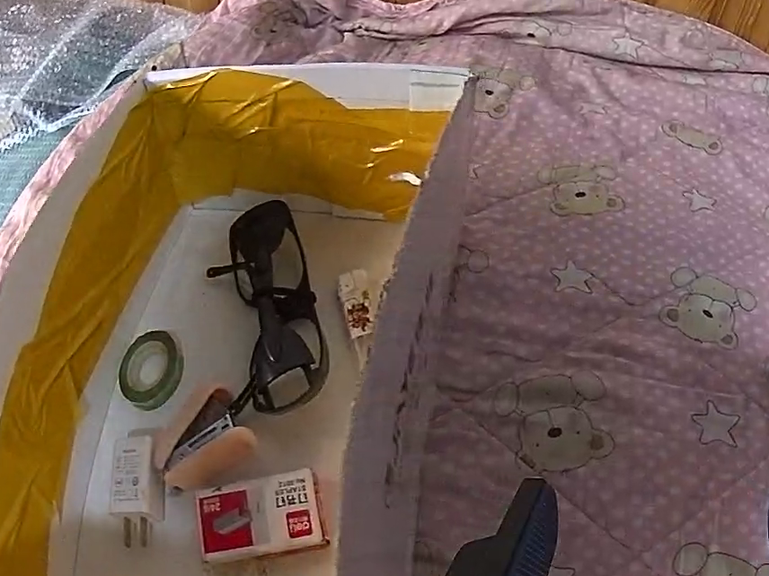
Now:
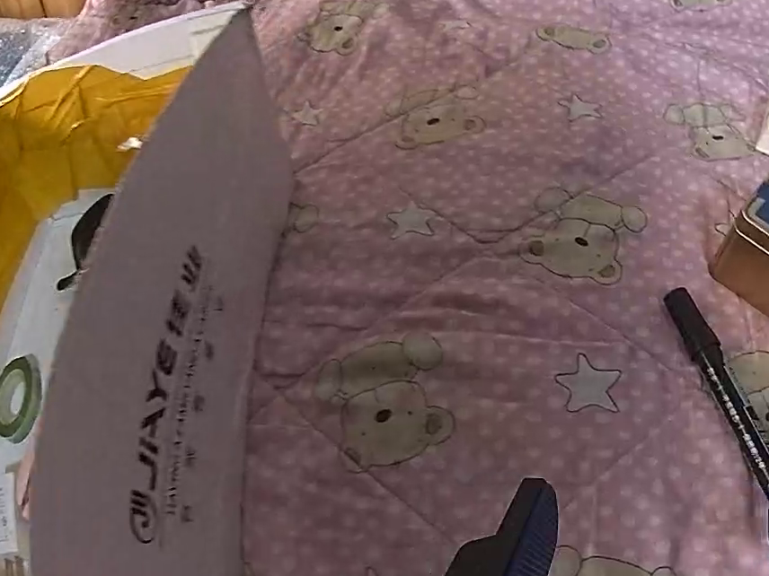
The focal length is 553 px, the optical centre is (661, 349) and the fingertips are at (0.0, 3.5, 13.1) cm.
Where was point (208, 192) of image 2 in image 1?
[441, 230]
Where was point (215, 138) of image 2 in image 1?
[448, 183]
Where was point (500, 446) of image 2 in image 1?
[650, 464]
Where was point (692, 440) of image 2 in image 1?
out of view
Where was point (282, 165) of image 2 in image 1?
[463, 212]
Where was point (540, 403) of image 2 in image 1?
[680, 435]
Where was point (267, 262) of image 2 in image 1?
[446, 293]
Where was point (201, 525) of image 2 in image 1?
[407, 504]
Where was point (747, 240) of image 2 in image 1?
out of view
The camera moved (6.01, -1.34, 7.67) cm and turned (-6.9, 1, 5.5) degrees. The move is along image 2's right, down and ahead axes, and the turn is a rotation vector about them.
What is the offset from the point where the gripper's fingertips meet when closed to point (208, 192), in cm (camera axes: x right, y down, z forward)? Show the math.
In image 1: (441, 230)
Lens distortion: too large to triangulate
Depth ≈ 15.1 cm
Right of the camera ≈ -17.2 cm
Down from the camera ≈ -6.0 cm
From the fingertips = (right, down, depth) - fingertips = (-17.2, -6.0, 15.1) - (0.0, 3.5, 13.1) = (-17.2, -9.5, 2.0) cm
If I closed now, would that point be between the fingertips? no
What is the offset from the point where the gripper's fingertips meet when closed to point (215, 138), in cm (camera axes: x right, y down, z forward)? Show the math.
In image 1: (448, 183)
Lens distortion: too large to triangulate
Depth ≈ 14.9 cm
Right of the camera ≈ -17.2 cm
Down from the camera ≈ -8.1 cm
From the fingertips = (right, down, depth) - fingertips = (-17.2, -8.1, 14.9) - (0.0, 3.5, 13.1) = (-17.2, -11.6, 1.8) cm
If I closed now, would that point be between the fingertips? no
